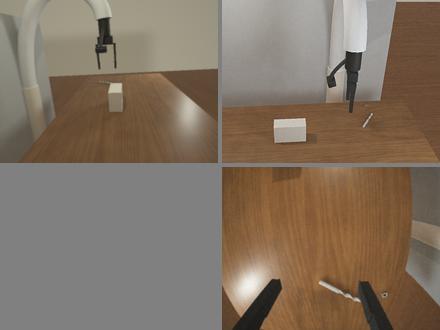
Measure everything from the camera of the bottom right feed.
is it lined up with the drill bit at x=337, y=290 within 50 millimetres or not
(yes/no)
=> no
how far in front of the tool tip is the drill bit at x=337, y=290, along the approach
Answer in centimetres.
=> 9.3 centimetres
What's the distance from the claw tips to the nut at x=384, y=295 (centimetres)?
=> 19.5 centimetres
